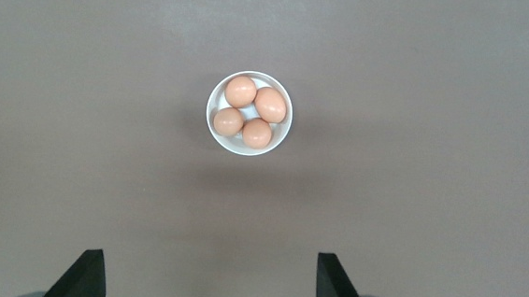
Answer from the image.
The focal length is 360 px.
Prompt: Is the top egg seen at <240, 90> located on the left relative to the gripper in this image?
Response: No

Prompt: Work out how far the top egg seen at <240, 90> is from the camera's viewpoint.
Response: 49.7 centimeters

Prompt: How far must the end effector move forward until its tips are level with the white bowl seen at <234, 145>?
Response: 36.0 centimeters

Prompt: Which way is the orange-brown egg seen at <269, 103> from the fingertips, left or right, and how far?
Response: 5.8 centimeters to the right

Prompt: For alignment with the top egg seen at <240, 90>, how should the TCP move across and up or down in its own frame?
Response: 1.8 centimeters to the right, 7.3 centimeters up

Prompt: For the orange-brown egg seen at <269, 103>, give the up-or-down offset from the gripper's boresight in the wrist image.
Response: 5.5 centimeters up

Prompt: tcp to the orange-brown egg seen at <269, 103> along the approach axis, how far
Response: 34.7 centimeters

